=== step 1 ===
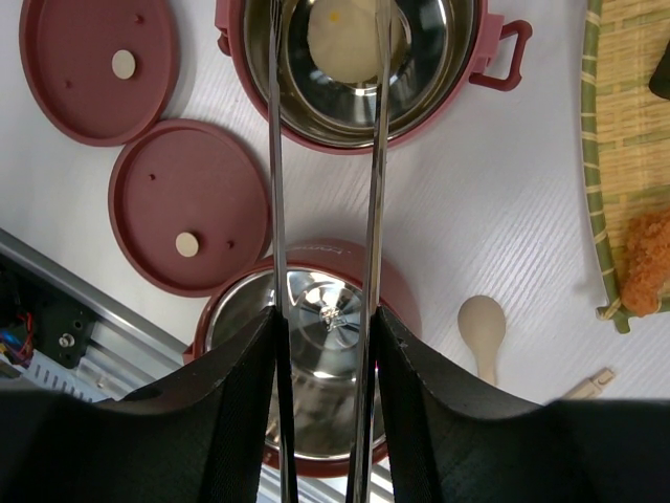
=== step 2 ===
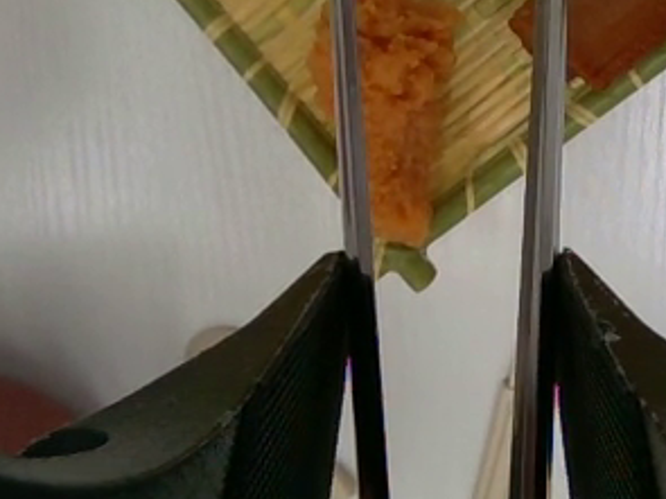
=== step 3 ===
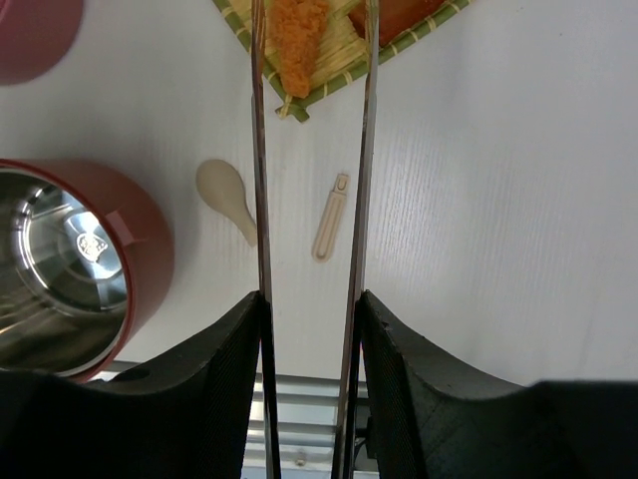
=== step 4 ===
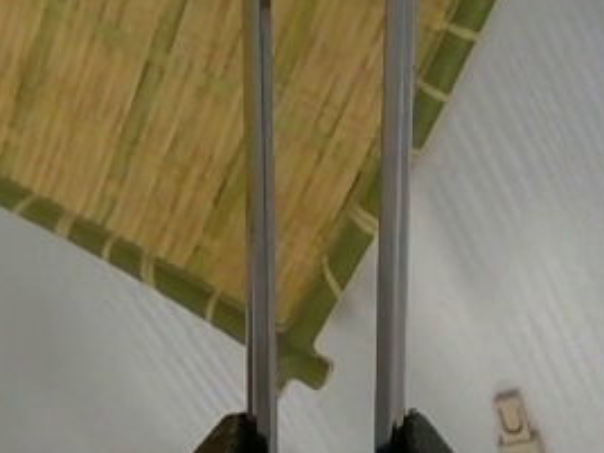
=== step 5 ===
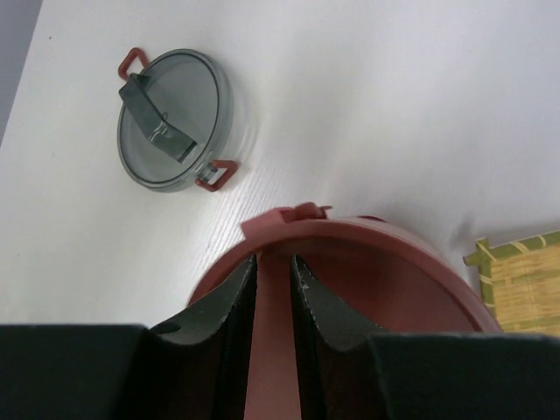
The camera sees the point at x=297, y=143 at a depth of 31.6 centimeters.
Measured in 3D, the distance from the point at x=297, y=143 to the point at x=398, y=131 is 8.9 centimeters.
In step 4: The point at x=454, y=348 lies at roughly 26.3 centimeters from the camera.
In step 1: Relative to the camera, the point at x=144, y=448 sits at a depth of 4.6 centimeters.
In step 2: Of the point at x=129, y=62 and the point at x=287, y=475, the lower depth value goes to the point at x=287, y=475.
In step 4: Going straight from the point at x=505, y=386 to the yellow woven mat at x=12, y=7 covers 18.3 centimeters.
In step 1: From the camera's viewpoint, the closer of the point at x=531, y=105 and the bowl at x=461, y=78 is the bowl at x=461, y=78.
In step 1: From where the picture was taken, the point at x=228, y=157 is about 32.2 centimeters away.
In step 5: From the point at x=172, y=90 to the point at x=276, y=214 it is 24.4 centimeters.
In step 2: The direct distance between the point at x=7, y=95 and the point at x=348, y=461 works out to 16.3 centimeters.
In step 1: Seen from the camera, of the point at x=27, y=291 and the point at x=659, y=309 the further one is the point at x=27, y=291.
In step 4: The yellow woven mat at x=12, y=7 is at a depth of 26.5 centimeters.
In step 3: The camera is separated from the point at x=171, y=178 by 30.5 centimeters.
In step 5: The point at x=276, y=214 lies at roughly 15.4 centimeters from the camera.
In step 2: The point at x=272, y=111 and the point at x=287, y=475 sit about 17.7 centimeters from each other.
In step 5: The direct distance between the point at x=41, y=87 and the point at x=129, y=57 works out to 15.2 centimeters.
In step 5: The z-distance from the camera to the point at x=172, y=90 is 33.8 centimeters.
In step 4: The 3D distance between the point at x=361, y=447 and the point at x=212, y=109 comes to 11.6 centimeters.
